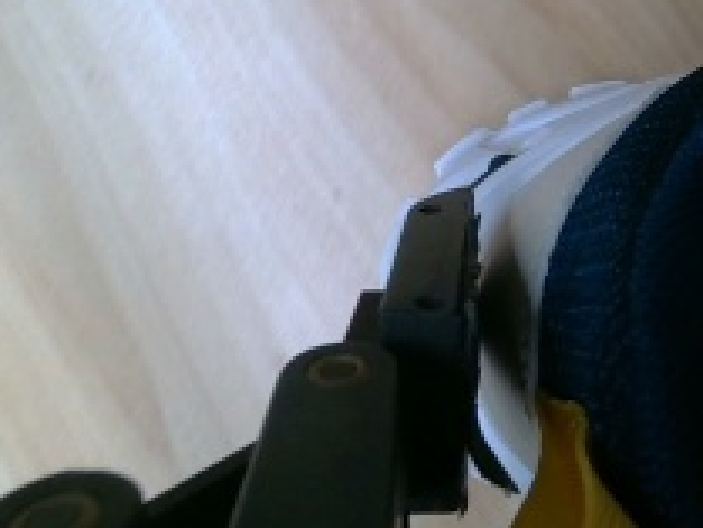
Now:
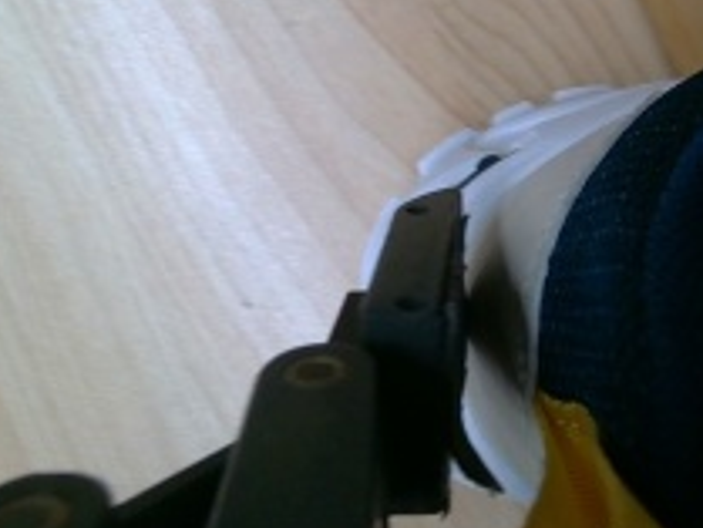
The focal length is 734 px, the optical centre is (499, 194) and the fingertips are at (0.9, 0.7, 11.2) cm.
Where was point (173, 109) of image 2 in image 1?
[268, 10]
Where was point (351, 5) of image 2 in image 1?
out of view
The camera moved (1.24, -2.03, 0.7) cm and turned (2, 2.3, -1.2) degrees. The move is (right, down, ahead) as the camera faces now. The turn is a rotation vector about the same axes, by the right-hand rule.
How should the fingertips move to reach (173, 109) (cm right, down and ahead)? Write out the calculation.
Match in image 1: (268, 10)
Lens distortion: small
Corrected for the turn = (268, 10) rotated by (-2, -2.3, 1.2) degrees = (241, 30)
Parallax in y = 30 − 109 = -79 px
Pixels from centre = 30 − 194 = -164 px
Depth = (focal length × move down − pixels from centre × move ahead) ÷ parallax = (734 × (-2.03) − (-164) × 0.7) ÷ (-79) = (-1490.02 − (-114.8)) ÷ (-79) = -1375.22 ÷ (-79) = 17.4 cm
Right of the camera = (x − centre x) × depth ÷ focal length = (173 − 499) × 17.4 ÷ 734 = -7.7 cm
Down from the camera = (y − centre y) × depth ÷ focal length = (109 − 194) × 17.4 ÷ 734 = -2.0 cm
From the fingertips = (right, down, depth) − fingertips = (-7.7, -2.0, 17.4) − (0.9, 0.7, 11.2) = (-8.6, -2.7, 6.2) cm
Between the fingers? no
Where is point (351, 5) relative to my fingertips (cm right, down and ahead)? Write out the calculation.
Match in image 1: out of view, so can't triangulate
Depth ≈ 16.8 cm
Right of the camera = (x − centre x) × depth ÷ focal length = (351 − 499) × 16.8 ÷ 734 = -3.4 cm
Down from the camera = (y − centre y) × depth ÷ focal length = (5 − 194) × 16.8 ÷ 734 = -4.3 cm
From the fingertips = (right, down, depth) − fingertips = (-3.4, -4.3, 16.8) − (0.9, 0.7, 11.2) = (-4.3, -5.0, 5.6) cm
Between the fingers? no
